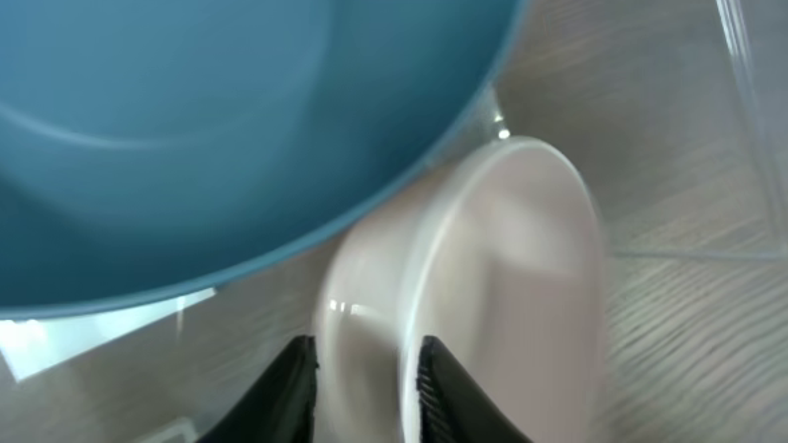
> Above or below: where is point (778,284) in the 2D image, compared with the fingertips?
Above.
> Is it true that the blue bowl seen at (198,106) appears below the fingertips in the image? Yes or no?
No.
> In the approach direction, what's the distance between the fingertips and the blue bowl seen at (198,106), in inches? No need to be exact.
3 inches.
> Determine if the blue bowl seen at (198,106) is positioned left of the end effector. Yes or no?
Yes.
